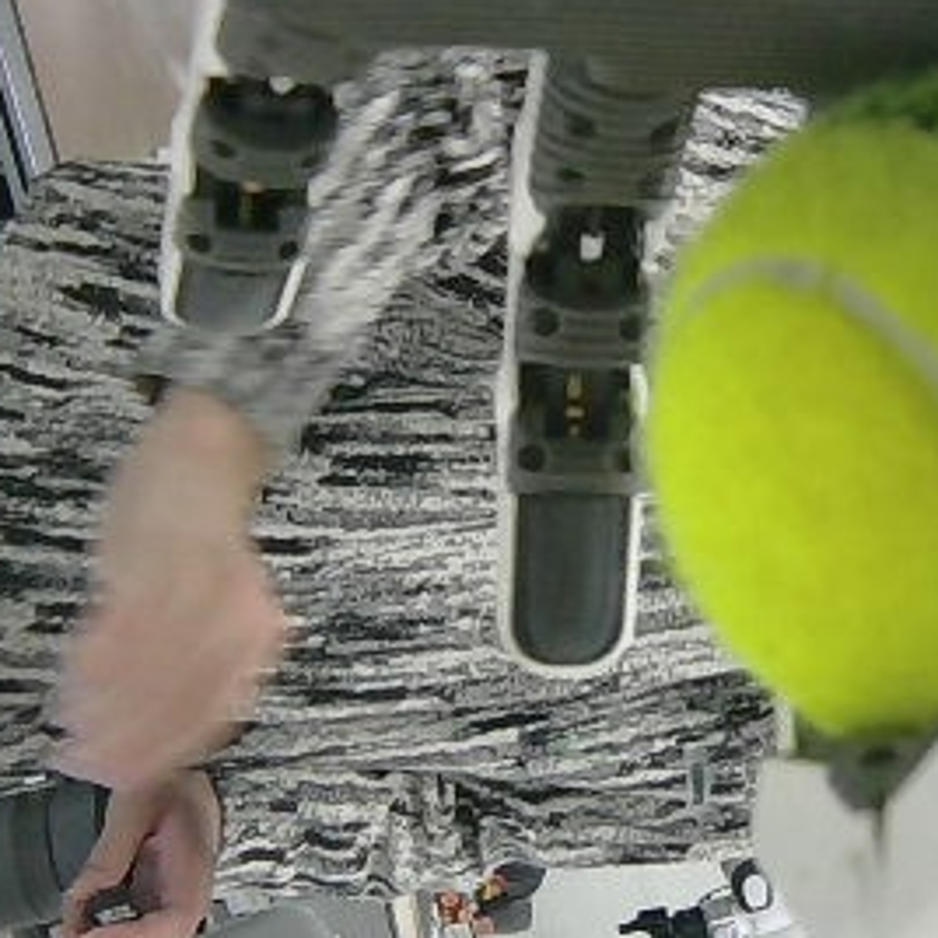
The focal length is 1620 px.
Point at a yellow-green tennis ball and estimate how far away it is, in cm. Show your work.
Location: (845, 439)
Edges: (783, 698), (891, 81)
Span in the image = √((891 − 783)² + (698 − 81)²) = 626 px
True span ≈ 4.3 cm
Distance = focal length × true span / span in the image = 1620 × 4.3 / 626 = 11.1 cm
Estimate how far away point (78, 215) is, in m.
0.997
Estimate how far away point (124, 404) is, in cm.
99.2
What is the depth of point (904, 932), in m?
0.097
